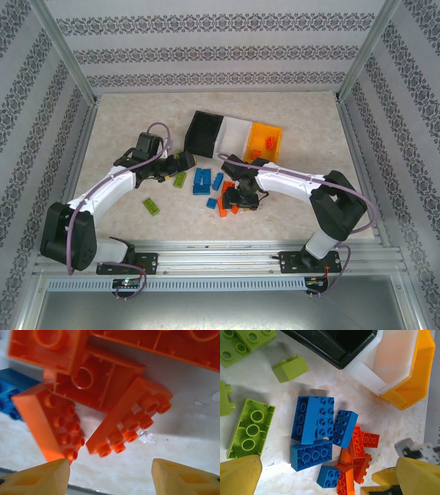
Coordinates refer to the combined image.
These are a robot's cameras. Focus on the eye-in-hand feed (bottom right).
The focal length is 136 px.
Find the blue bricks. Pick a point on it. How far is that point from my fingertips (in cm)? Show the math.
Where the fingertips would meet: pixel (328, 462), depth ≈ 9.4 cm
Blue bricks: pixel (312, 419), depth ≈ 18.2 cm
Forward = object depth - fingertip depth = 18.2 - 9.4 = 8.8 cm
Right of the fingertips ≈ -2.2 cm
Down from the fingertips ≈ -2.6 cm
Distance = sqrt(forward^2 + right^2 + down^2) = sqrt(8.8^2 + (-2.2)^2 + (-2.6)^2) = 9.4 cm
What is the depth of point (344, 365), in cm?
20.4
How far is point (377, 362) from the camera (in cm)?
29.9
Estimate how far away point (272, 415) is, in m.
0.156
